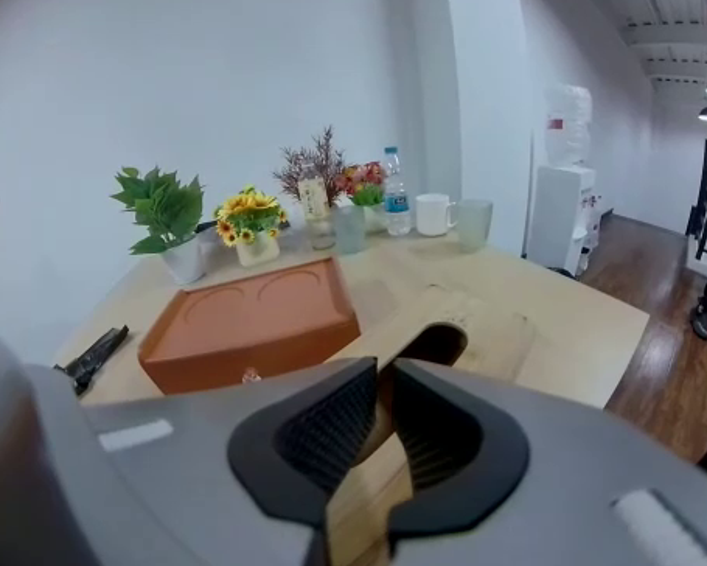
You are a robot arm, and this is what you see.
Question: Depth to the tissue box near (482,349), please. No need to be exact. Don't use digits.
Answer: sixteen centimetres

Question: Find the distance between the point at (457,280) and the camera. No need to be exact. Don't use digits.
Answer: thirty-eight centimetres

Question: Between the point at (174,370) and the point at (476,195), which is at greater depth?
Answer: the point at (476,195)

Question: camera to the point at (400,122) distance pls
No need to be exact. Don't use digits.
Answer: ninety-three centimetres

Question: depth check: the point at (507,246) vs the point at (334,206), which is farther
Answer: the point at (507,246)

